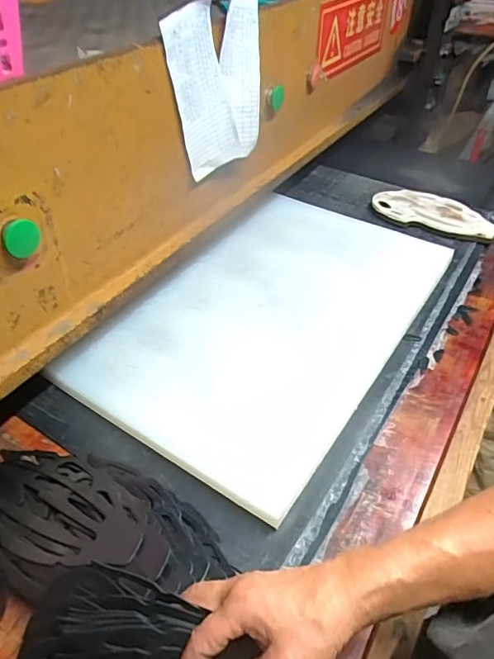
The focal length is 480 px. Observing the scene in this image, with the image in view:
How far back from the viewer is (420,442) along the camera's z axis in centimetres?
60.8

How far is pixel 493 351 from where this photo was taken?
690 mm

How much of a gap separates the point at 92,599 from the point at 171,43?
61.6 cm

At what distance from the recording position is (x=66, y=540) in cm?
46.9

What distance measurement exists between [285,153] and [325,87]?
8.51 inches

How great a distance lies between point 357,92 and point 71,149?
92.7cm

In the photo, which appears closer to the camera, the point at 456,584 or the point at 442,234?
the point at 456,584

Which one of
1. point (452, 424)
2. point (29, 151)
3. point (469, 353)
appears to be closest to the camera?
point (29, 151)

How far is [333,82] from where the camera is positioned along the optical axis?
3.501 ft

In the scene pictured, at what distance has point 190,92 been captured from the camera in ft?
2.149

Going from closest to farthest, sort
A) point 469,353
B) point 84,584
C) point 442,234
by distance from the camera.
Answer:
point 84,584
point 469,353
point 442,234

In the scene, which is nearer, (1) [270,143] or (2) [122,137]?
(2) [122,137]

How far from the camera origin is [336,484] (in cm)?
55.9

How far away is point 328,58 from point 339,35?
7.4 cm

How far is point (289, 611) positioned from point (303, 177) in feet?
3.277

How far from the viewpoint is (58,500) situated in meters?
0.499

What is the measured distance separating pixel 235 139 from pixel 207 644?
0.660 metres

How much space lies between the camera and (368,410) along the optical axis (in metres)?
0.637

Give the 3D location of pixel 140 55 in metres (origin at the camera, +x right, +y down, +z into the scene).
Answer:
(-0.124, -0.319, 0.562)

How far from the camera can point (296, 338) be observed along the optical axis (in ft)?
2.400

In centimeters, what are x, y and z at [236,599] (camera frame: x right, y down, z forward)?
(-0.7, 19.2, 34.4)

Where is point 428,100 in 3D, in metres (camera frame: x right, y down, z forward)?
(0.608, -0.769, 1.620)

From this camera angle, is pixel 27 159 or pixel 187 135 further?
pixel 187 135
